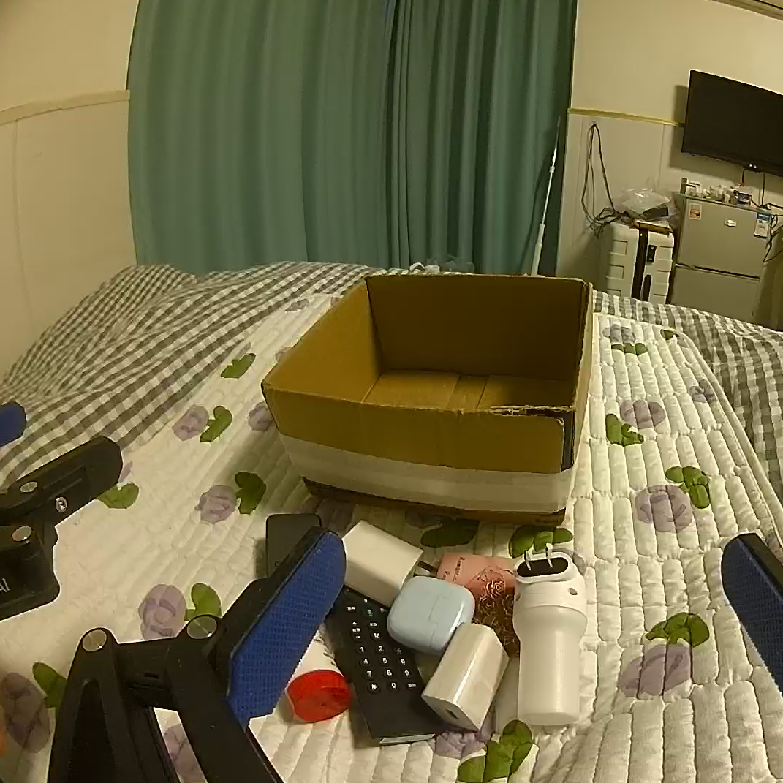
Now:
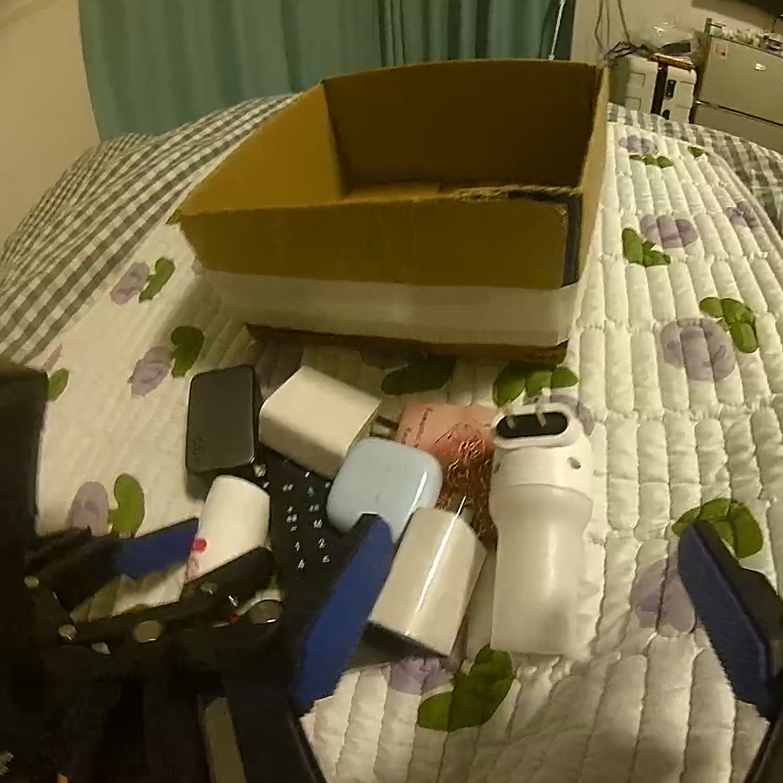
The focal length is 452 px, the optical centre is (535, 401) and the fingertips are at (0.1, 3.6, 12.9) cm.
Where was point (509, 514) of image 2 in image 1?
[528, 626]
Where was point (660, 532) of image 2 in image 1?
[637, 640]
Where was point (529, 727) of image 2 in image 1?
[548, 771]
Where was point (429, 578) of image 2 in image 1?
[469, 671]
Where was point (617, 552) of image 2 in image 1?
[606, 655]
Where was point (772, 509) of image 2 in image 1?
[716, 614]
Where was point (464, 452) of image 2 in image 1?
[490, 589]
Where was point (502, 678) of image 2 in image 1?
[524, 743]
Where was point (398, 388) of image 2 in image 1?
[434, 542]
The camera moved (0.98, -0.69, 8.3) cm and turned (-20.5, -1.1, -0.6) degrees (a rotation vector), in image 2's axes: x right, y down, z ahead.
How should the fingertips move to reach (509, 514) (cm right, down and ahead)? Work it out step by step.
Match in image 1: (528, 626)
Lens distortion: too large to triangulate
Depth by eye ≈ 17.0 cm
Right of the camera = (x - centre x) × depth / focal length = (509 - 535) × 17.0 / 452 = -1.0 cm
Down from the camera = (y - centre y) × depth / focal length = (514 - 401) × 17.0 / 452 = 4.2 cm
Offset = (right, down, depth) - fingertips = (-1.0, 4.2, 17.0) - (0.1, 3.6, 12.9) = (-1.1, 0.6, 4.1) cm
Between the fingers? no
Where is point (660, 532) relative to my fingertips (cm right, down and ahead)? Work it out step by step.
Match in image 1: (637, 640)
Lens distortion: too large to triangulate
Depth by eye ≈ 18.6 cm
Right of the camera ≈ 5.5 cm
Down from the camera ≈ 5.7 cm
Offset = (right, down, depth) - fingertips = (5.5, 5.7, 18.6) - (0.1, 3.6, 12.9) = (5.4, 2.1, 5.7) cm
Between the fingers? no
